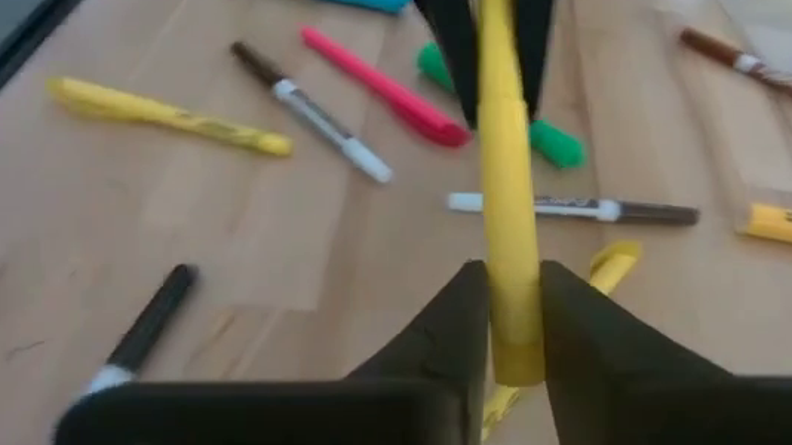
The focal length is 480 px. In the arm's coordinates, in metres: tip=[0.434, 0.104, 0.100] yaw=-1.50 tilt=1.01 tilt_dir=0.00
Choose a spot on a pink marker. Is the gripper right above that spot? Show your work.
Pink marker: at (430, 122)
Going straight down, the gripper lands at: (513, 281)
Gap right in the image ≈ -0.020 m
Gap up in the image ≈ 0.147 m
Image right, in the arm's axes = (cos(yaw), sin(yaw)) = (cos(-1.50), sin(-1.50)) = (0.071, -0.997)
Image up, in the arm's axes = (-sin(yaw), cos(yaw)) = (0.997, 0.071)
Move = gap right × image right + gap up × image up = -0.020 × (0.071, -0.997) + 0.147 × (0.997, 0.071) = (0.145, 0.030) m
Goal = tip + move = (0.434, 0.104) + (0.145, 0.030) = (0.579, 0.134) m
Distance to move = √(0.145² + 0.030²) = 0.148 m
Lined up (within 0.02 m)? 0.148 ≥ 0.02, so no
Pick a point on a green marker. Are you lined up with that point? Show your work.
Green marker: at (555, 144)
Going straight down, the gripper lands at: (513, 281)
Gap right in the image ≈ 0.051 m
Gap up in the image ≈ 0.137 m
Image right, in the arm's axes = (cos(yaw), sin(yaw)) = (cos(-1.50), sin(-1.50)) = (0.071, -0.997)
Image up, in the arm's axes = (-sin(yaw), cos(yaw)) = (0.997, 0.071)
Move = gap right × image right + gap up × image up = 0.051 × (0.071, -0.997) + 0.137 × (0.997, 0.071) = (0.140, -0.041) m
Goal = tip + move = (0.434, 0.104) + (0.140, -0.041) = (0.574, 0.063) m
Distance to move = √(0.140² + (-0.041)²) = 0.146 m
Lined up (within 0.02 m)? 0.146 ≥ 0.02, so no
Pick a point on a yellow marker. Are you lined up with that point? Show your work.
Yellow marker: at (97, 101)
Going straight down, the gripper lands at: (513, 281)
Gap right in the image ≈ -0.197 m
Gap up in the image ≈ 0.141 m
Image right, in the arm's axes = (cos(yaw), sin(yaw)) = (cos(-1.50), sin(-1.50)) = (0.071, -0.997)
Image up, in the arm's axes = (-sin(yaw), cos(yaw)) = (0.997, 0.071)
Move = gap right × image right + gap up × image up = -0.197 × (0.071, -0.997) + 0.141 × (0.997, 0.071) = (0.127, 0.206) m
Goal = tip + move = (0.434, 0.104) + (0.127, 0.206) = (0.561, 0.310) m
Distance to move = √(0.127² + 0.206²) = 0.242 m
Lined up (within 0.02 m)? 0.242 ≥ 0.02, so no
